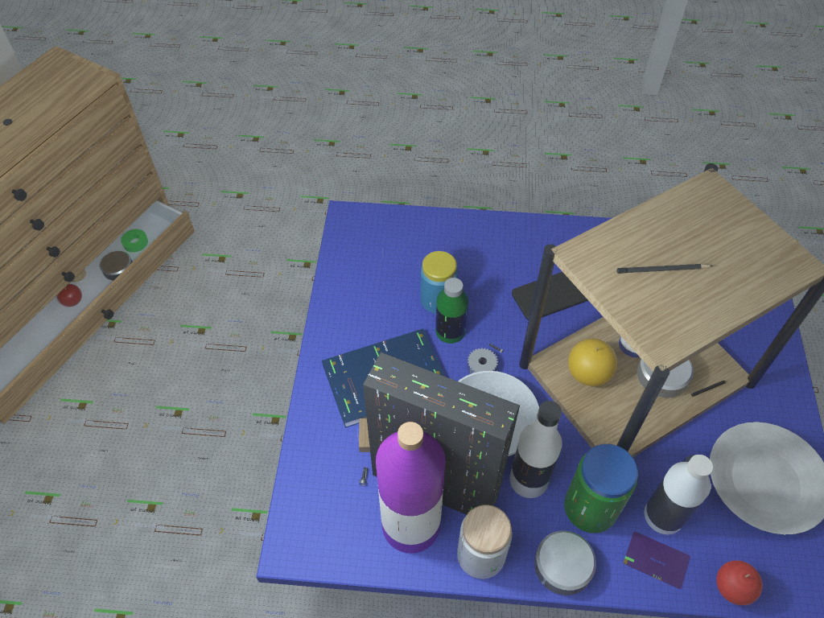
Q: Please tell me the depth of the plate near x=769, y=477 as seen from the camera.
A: 4.0 feet
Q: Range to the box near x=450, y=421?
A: 3.2 feet
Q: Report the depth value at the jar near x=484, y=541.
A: 3.4 feet
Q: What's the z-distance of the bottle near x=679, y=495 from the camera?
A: 3.5 feet
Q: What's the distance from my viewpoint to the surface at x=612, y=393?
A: 4.2 feet
